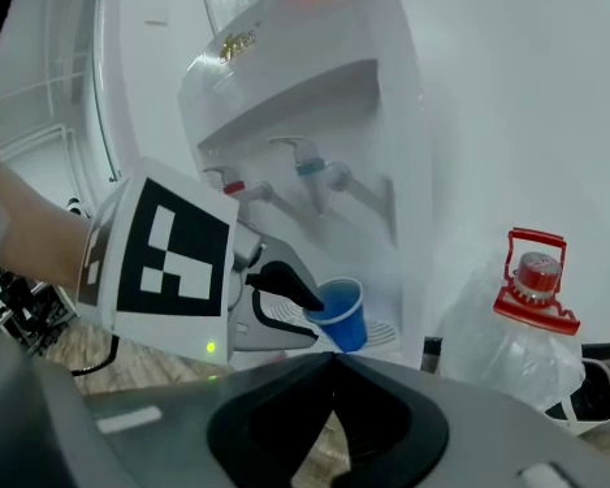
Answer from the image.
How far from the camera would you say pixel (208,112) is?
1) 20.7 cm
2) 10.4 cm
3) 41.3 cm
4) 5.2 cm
1
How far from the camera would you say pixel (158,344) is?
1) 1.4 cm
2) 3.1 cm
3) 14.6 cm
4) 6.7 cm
4
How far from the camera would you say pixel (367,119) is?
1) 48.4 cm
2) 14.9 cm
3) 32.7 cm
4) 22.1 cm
2
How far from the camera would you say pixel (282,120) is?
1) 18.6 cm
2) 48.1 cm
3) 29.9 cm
1
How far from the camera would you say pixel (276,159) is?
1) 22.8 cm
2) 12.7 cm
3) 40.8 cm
1
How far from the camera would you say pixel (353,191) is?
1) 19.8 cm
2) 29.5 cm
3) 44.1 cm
1
